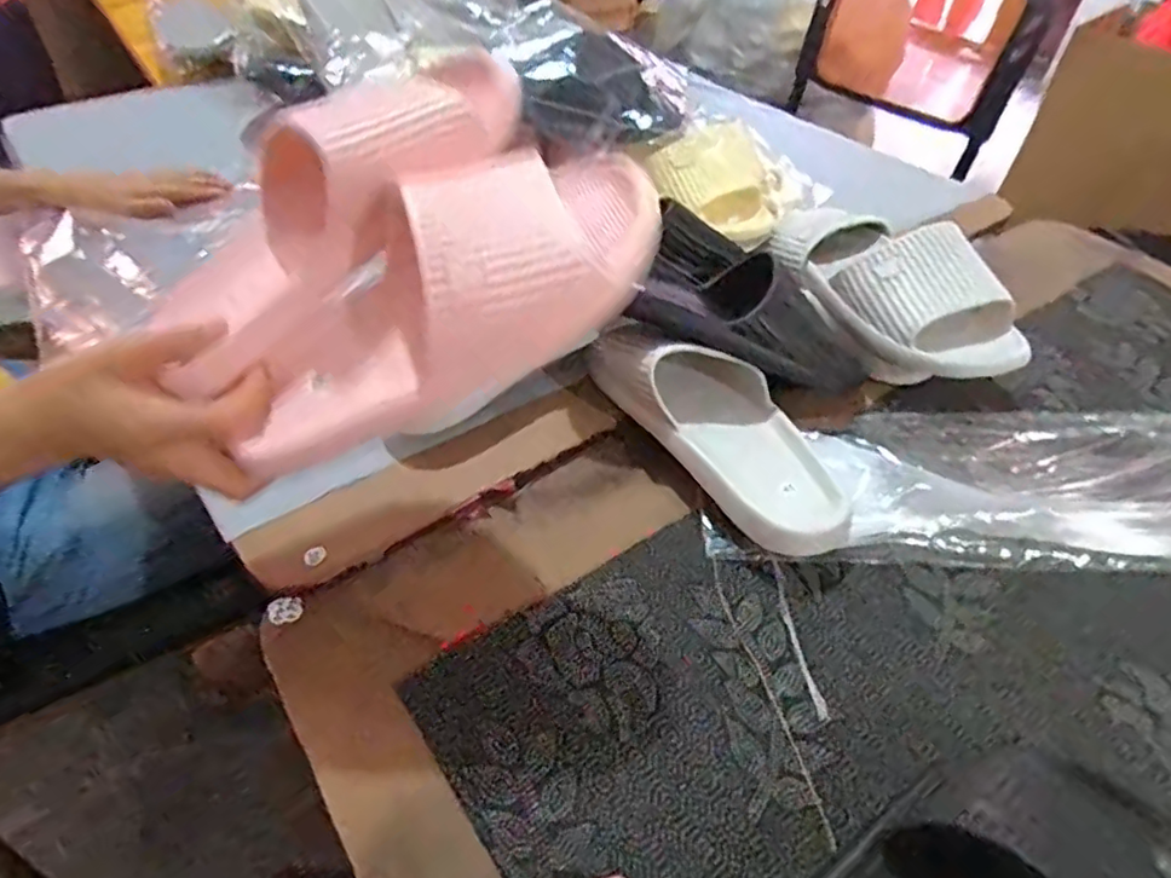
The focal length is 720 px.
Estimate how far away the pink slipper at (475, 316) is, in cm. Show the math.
Edges: (267, 364), (656, 194)
Physical size parallel to the image plane ≈ 21.8 cm
Apparent size = sqrt((656 - 267)^2 + (364 - 194)^2) = 425 px
Depth = focal length * physical size / apparent size = 720 * 21.8 / 425 = 36.9 cm
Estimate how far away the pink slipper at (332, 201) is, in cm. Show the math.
Edges: (161, 383), (511, 68)
Physical size parallel to the image plane ≈ 25.6 cm
Apparent size = sqrt((511 - 161)^2 + (383 - 68)^2) = 471 px
Depth = focal length * physical size / apparent size = 720 * 25.6 / 471 = 39.1 cm
